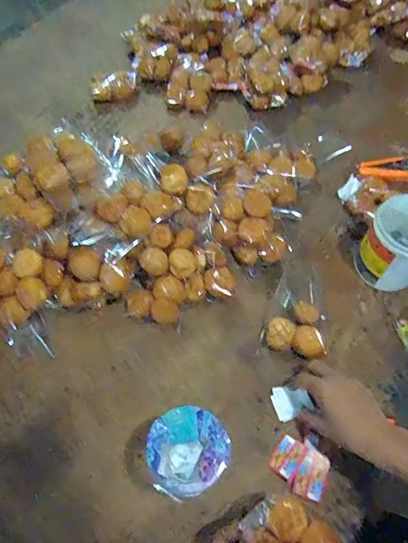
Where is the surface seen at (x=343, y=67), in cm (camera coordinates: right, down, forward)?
(33.7, -49.2, 100.4)

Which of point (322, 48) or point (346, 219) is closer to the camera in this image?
point (346, 219)

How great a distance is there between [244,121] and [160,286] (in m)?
0.481

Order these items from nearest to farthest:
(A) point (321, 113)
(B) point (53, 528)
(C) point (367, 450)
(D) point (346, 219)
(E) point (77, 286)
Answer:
(C) point (367, 450), (B) point (53, 528), (E) point (77, 286), (D) point (346, 219), (A) point (321, 113)

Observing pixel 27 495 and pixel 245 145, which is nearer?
pixel 27 495

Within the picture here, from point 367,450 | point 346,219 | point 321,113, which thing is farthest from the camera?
point 321,113

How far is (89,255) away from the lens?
64.1cm

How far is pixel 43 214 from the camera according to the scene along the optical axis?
63.1cm

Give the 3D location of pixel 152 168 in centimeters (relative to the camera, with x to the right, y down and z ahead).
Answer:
(-9.1, -18.2, 73.2)

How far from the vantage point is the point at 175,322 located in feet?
2.226

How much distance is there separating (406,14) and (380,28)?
107 mm

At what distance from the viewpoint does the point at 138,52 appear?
101.1cm

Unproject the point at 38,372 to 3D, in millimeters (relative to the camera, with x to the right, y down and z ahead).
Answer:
(-255, 156, 641)

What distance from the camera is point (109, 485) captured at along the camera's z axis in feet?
1.928

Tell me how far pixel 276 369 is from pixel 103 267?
31.3cm

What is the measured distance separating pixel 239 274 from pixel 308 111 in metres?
0.431

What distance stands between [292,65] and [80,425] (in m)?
0.867

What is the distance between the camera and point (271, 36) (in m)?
1.021

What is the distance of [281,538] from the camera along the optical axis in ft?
1.537

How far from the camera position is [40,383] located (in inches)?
25.04

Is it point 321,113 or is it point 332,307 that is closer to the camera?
point 332,307

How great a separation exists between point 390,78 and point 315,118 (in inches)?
9.83

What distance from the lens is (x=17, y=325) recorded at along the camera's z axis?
63.1 centimetres
